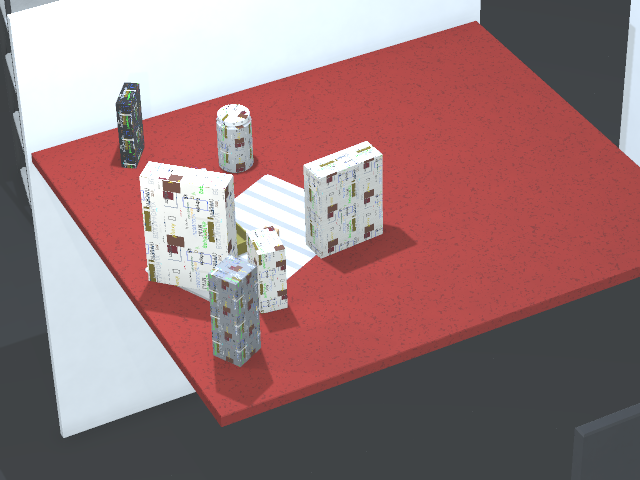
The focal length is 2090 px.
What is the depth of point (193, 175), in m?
4.446
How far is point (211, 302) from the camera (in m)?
4.326
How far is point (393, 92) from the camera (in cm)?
520.2
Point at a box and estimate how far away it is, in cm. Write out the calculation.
Pixel: (234, 310)
Opposite edges: (231, 256), (237, 365)
Size in pixels = √((237 − 231)² + (365 − 256)²) = 109 px
Physical size ≈ 23.8 cm
Depth = focal length × physical size / size in pixels = 2090 × 23.8 / 109 = 456.3 cm
